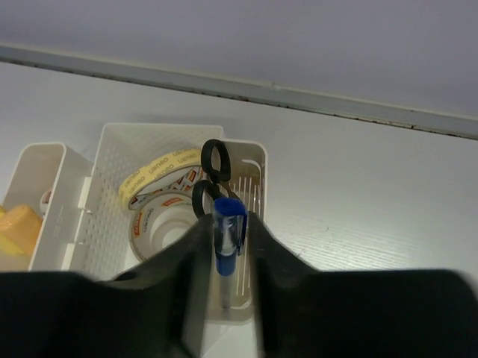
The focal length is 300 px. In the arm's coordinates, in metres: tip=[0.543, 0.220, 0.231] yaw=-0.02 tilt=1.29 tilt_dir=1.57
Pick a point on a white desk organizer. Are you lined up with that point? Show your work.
White desk organizer: pixel (84, 238)
Going straight down, the gripper lands at: (230, 219)
Gap right in the picture ~ -0.138 m
Gap up in the picture ~ 0.015 m (as if seen from straight overhead; perspective puts the point's pixel below the landing spot)
Picture right, in the arm's axes = (cos(yaw), sin(yaw)) = (cos(-0.02), sin(-0.02)) = (1.000, -0.020)
Picture up, in the arm's axes = (-sin(yaw), cos(yaw)) = (0.020, 1.000)
Move = gap right * picture right + gap up * picture up = -0.138 * (1.000, -0.020) + 0.015 * (0.020, 1.000) = (-0.138, 0.018) m
Target = tip + move = (0.543, 0.220) + (-0.138, 0.018) = (0.405, 0.238) m
Length of the move = sqrt((-0.138)**2 + 0.018**2) = 0.139 m
Lined up (within 0.02 m)? 0.139 >= 0.02, so no
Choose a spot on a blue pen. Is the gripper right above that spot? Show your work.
Blue pen: pixel (229, 212)
Going straight down, the gripper lands at: (230, 219)
Gap right in the picture ~ 0.002 m
Gap up in the picture ~ -0.004 m
Picture right, in the arm's axes = (cos(yaw), sin(yaw)) = (cos(-0.02), sin(-0.02)) = (1.000, -0.020)
Picture up, in the arm's axes = (-sin(yaw), cos(yaw)) = (0.020, 1.000)
Move = gap right * picture right + gap up * picture up = 0.002 * (1.000, -0.020) + (-0.004) * (0.020, 1.000) = (0.002, -0.004) m
Target = tip + move = (0.543, 0.220) + (0.002, -0.004) = (0.545, 0.216) m
Length of the move = sqrt(0.002**2 + (-0.004)**2) = 0.004 m
Lined up (within 0.02 m)? 0.004 < 0.02, so yes
